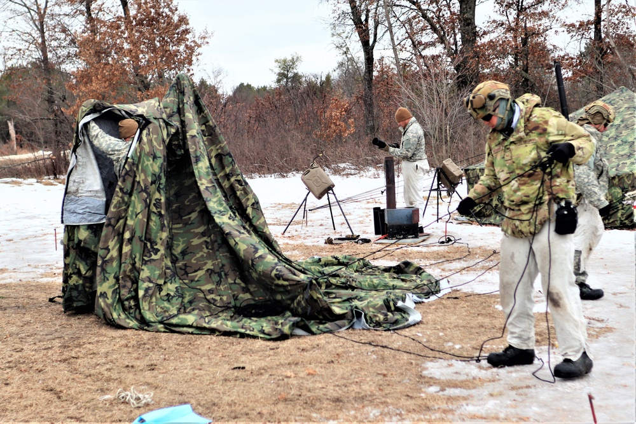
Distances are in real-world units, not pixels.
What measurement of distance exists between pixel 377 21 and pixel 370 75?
2.25 m

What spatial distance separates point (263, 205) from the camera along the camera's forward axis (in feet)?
53.6

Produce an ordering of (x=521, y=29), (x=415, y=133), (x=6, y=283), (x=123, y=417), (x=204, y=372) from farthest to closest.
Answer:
(x=521, y=29) → (x=415, y=133) → (x=6, y=283) → (x=204, y=372) → (x=123, y=417)

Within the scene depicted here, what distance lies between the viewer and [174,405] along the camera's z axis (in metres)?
3.80

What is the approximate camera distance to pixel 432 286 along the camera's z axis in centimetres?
675

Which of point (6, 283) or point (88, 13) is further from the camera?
point (88, 13)

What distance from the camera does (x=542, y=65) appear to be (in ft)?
82.7

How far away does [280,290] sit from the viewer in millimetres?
5703

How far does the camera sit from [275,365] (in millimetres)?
4543

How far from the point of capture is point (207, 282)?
6039 millimetres

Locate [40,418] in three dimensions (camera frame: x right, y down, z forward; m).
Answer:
(-1.69, 1.26, 3.65)

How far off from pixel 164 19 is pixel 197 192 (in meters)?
20.4

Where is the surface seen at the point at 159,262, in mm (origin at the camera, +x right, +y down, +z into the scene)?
(-1547, 496, 5852)

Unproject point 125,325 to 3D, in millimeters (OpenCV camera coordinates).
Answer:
(-1752, 1037, 5465)

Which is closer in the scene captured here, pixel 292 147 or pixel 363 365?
pixel 363 365

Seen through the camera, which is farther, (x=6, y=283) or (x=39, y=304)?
(x=6, y=283)

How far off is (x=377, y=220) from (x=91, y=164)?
5628 millimetres

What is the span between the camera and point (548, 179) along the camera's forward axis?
3961mm

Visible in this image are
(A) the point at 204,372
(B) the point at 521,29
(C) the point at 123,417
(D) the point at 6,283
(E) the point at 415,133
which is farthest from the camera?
(B) the point at 521,29

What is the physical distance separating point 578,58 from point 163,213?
24634mm

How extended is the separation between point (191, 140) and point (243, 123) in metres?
21.7

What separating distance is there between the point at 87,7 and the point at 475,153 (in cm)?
1812

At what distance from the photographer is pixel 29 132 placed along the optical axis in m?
35.1
